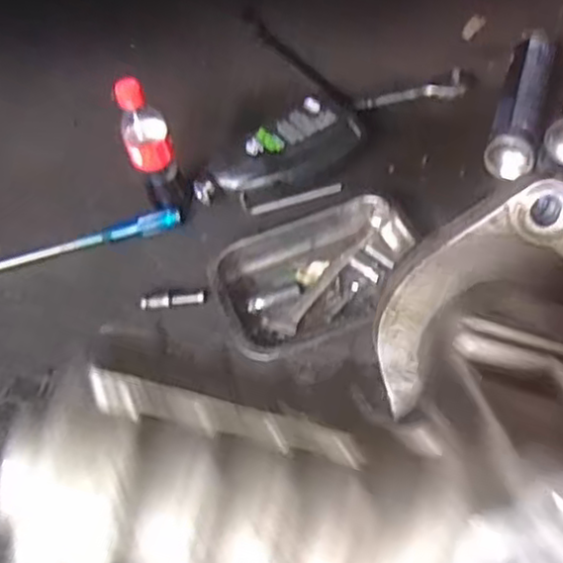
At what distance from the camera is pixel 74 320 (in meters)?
0.927

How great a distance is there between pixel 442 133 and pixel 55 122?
61.0 centimetres

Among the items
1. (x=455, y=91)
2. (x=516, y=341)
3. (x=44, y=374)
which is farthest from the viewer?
(x=455, y=91)

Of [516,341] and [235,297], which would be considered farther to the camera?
[235,297]

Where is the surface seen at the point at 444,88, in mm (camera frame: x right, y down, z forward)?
(243, -281, 1036)

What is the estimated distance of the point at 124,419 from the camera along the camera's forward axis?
8.9 cm

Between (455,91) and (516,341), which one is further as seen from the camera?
(455,91)

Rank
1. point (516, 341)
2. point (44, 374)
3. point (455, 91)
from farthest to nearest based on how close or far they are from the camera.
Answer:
point (455, 91)
point (44, 374)
point (516, 341)

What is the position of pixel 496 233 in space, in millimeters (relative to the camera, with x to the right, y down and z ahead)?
(59, -13, 189)

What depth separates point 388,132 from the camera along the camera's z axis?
102.2 centimetres

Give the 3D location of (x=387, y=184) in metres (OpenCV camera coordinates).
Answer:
(0.154, -0.136, 1.002)

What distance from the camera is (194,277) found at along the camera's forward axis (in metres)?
0.937

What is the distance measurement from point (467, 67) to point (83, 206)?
0.625 m

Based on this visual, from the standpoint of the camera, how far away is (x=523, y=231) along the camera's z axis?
19.0 centimetres

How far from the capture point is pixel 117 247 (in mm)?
962

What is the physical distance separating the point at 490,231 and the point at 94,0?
1.380 metres

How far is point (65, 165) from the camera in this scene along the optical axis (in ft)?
3.604

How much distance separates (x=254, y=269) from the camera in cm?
89.7

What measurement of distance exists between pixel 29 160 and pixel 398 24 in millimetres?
750

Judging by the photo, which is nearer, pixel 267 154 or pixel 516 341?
pixel 516 341

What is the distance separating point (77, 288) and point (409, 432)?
0.888 metres

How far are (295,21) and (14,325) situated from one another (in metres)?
0.806

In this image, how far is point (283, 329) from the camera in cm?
84.1
